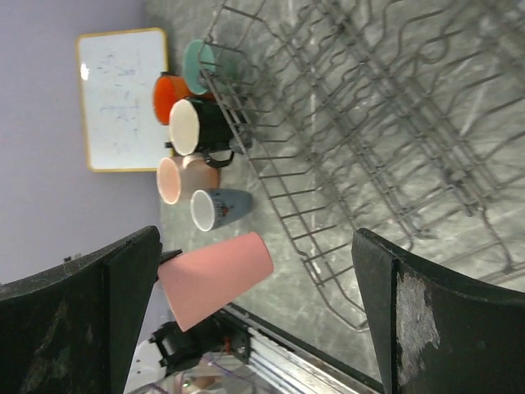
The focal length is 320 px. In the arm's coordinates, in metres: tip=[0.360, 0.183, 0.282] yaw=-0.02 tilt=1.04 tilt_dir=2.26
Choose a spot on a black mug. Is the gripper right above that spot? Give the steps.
Black mug: at (199, 127)
Where the gripper would land: (458, 183)
Gap right in the image ≈ -0.308 m
Gap up in the image ≈ 0.059 m
Image right, in the arm's axes = (cos(yaw), sin(yaw)) = (cos(-0.02), sin(-0.02)) = (1.000, -0.020)
Image up, in the arm's axes = (-sin(yaw), cos(yaw)) = (0.020, 1.000)
Move = gap right × image right + gap up × image up = -0.308 × (1.000, -0.020) + 0.059 × (0.020, 1.000) = (-0.307, 0.065) m
Target = tip + move = (0.360, 0.183) + (-0.307, 0.065) = (0.053, 0.248) m
Length of the move = √((-0.307)² + 0.065²) = 0.314 m
Lined up (within 0.02 m)? 0.314 ≥ 0.02, so no
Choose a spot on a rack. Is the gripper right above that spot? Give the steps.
Rack: at (381, 108)
Where the gripper would land: (458, 183)
Gap right in the image ≈ -0.089 m
Gap up in the image ≈ 0.079 m
Image right, in the arm's axes = (cos(yaw), sin(yaw)) = (cos(-0.02), sin(-0.02)) = (1.000, -0.020)
Image up, in the arm's axes = (-sin(yaw), cos(yaw)) = (0.020, 1.000)
Move = gap right × image right + gap up × image up = -0.089 × (1.000, -0.020) + 0.079 × (0.020, 1.000) = (-0.087, 0.081) m
Target = tip + move = (0.360, 0.183) + (-0.087, 0.081) = (0.273, 0.264) m
Length of the move = √((-0.087)² + 0.081²) = 0.119 m
Lined up (within 0.02 m)? 0.119 ≥ 0.02, so no
